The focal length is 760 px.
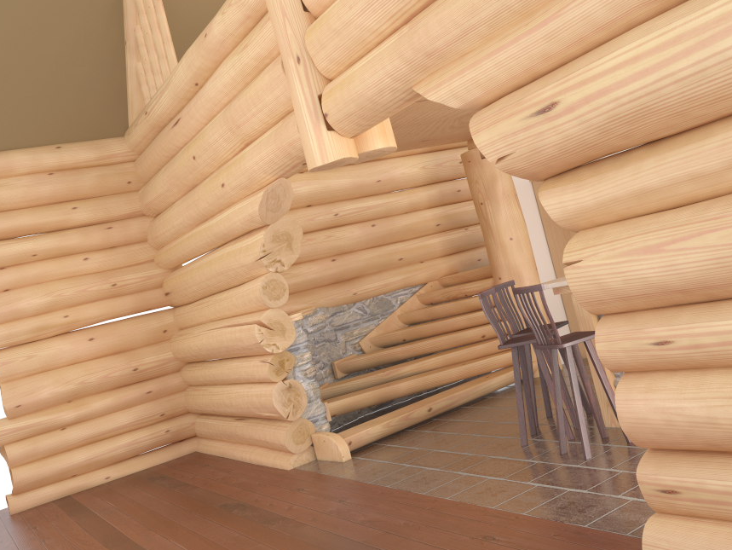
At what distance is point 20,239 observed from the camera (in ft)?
31.2

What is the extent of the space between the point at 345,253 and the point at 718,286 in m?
6.76

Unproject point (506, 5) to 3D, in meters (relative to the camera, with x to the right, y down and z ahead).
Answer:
(0.74, -1.41, 3.94)

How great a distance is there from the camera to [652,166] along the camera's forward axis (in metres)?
3.47

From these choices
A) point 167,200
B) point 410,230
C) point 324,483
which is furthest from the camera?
point 410,230

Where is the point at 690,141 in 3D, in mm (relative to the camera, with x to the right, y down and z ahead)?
(1432, -587, 3317)

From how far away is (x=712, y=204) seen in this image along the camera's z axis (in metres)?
3.22

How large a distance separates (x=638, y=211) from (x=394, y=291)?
21.5 feet

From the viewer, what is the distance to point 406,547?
15.3 feet

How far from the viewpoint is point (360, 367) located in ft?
30.8

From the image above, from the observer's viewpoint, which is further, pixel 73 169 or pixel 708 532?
pixel 73 169

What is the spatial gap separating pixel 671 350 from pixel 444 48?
214 centimetres

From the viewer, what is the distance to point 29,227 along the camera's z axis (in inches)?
376

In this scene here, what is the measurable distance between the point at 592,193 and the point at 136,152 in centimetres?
790

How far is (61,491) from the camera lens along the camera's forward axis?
30.8 feet

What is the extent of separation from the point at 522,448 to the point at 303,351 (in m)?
2.69

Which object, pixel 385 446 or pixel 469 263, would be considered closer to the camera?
pixel 385 446

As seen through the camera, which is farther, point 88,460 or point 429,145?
point 88,460

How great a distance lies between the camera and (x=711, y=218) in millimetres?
3185

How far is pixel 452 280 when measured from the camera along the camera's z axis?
10.2 m

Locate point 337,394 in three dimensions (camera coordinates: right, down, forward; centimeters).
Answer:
(-33, 139, 884)

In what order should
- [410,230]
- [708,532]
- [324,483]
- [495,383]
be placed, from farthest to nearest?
[410,230]
[495,383]
[324,483]
[708,532]

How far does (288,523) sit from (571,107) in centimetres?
385
